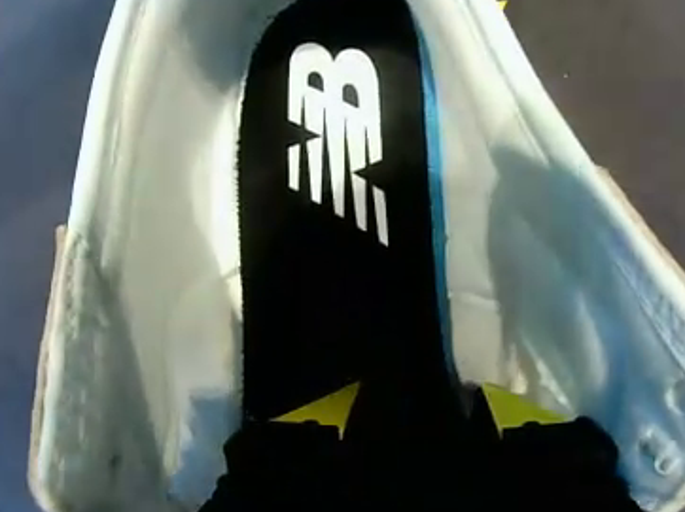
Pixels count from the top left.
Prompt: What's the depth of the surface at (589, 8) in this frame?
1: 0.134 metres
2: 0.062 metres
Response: 1: 0.134 metres

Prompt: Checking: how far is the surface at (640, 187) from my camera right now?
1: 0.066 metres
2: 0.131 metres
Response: 2: 0.131 metres

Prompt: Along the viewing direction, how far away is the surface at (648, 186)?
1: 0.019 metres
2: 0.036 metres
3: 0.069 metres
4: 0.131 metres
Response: 4: 0.131 metres

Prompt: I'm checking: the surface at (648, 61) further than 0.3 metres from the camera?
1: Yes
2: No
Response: 2: No

